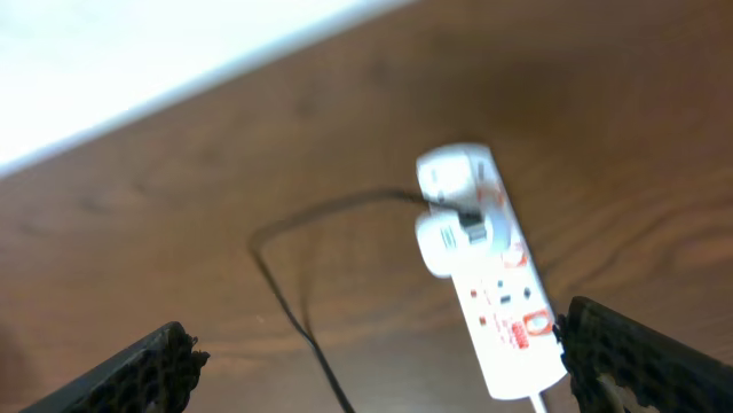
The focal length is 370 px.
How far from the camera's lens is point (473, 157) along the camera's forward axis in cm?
33.0

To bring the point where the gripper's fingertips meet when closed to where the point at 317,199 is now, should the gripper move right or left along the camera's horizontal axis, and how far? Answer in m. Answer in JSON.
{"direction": "left", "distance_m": 0.047}

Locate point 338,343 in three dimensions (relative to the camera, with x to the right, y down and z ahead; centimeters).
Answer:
(-2.3, 13.2, 35.3)

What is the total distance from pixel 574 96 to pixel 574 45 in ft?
0.177

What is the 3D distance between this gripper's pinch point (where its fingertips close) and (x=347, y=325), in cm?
27.2

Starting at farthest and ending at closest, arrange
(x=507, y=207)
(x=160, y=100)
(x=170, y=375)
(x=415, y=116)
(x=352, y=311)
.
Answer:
(x=160, y=100), (x=415, y=116), (x=352, y=311), (x=507, y=207), (x=170, y=375)

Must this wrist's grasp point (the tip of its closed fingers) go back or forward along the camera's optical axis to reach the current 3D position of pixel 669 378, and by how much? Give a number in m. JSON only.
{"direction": "back", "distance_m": 0.033}

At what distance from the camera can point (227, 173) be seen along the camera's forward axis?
17.10 inches

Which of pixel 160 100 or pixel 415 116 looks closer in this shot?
pixel 415 116

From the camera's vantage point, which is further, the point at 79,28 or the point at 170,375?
the point at 79,28

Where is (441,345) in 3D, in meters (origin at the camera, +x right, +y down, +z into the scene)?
(0.069, 0.124, 0.326)

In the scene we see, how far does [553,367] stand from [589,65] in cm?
26.9

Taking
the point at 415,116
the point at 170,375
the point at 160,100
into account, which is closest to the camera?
the point at 170,375

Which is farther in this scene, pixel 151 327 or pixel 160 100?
pixel 160 100

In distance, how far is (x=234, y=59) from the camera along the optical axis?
1.484ft

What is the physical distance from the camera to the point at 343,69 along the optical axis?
1.381 ft

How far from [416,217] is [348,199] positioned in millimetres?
73

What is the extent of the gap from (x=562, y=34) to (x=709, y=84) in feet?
0.414

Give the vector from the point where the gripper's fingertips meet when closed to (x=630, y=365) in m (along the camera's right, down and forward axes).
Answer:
(0.051, -0.004, -0.025)

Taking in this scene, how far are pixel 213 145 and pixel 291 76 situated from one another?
0.411ft

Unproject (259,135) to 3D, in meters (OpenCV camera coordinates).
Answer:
(-0.121, -0.080, 0.433)

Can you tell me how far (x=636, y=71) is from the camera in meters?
0.331

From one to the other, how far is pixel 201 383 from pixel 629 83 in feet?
1.663

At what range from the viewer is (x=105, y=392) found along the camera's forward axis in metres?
0.066

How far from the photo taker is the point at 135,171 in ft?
1.562

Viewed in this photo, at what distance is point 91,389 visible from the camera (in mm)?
63

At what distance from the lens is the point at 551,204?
0.328 metres
